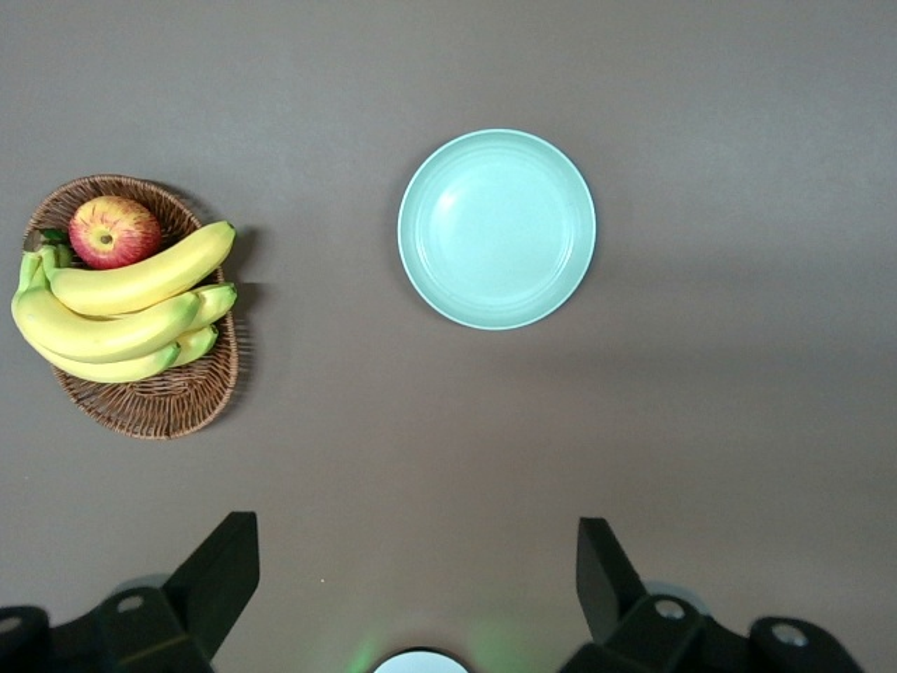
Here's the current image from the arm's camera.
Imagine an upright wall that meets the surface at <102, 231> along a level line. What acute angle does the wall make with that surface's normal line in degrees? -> 11
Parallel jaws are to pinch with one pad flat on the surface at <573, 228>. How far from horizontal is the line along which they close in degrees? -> 64
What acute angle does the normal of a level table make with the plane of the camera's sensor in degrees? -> 76
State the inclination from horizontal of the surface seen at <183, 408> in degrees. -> 29
